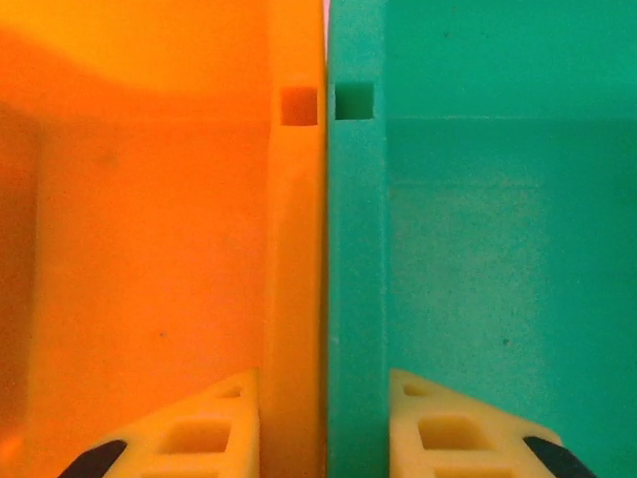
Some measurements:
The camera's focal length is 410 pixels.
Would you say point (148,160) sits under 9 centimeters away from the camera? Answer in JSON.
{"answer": false}
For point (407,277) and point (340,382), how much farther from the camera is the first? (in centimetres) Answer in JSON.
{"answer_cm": 7.5}
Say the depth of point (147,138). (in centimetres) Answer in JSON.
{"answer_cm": 14.9}
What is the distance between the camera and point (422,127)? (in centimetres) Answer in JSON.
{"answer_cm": 14.6}
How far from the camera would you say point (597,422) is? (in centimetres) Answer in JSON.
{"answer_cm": 13.8}
